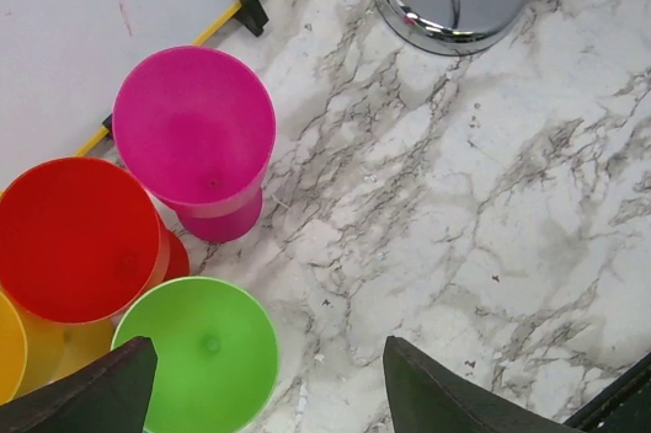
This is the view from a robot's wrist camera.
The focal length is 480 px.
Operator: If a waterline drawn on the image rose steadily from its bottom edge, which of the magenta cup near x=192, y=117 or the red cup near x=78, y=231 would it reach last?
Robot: the magenta cup
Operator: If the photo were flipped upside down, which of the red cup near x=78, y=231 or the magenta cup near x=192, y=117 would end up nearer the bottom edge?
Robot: the magenta cup
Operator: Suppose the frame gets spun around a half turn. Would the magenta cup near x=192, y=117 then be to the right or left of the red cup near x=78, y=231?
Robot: left
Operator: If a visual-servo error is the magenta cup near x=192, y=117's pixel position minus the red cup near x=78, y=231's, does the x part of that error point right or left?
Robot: right
